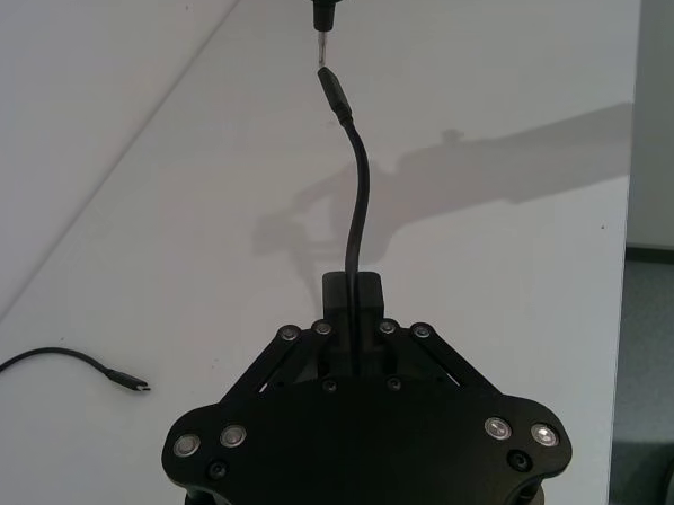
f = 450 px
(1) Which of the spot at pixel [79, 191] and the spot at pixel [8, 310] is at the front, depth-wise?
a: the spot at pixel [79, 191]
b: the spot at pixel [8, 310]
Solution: b
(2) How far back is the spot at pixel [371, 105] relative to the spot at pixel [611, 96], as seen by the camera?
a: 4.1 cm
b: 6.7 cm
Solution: b
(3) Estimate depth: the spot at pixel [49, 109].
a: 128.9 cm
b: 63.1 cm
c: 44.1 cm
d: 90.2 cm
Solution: c
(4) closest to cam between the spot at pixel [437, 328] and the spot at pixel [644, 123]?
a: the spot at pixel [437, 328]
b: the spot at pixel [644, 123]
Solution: a
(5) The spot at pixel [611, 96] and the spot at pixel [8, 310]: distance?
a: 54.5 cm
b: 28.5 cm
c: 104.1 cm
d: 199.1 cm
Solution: a
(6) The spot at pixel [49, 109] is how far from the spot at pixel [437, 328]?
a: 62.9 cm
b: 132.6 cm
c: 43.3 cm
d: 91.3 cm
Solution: c
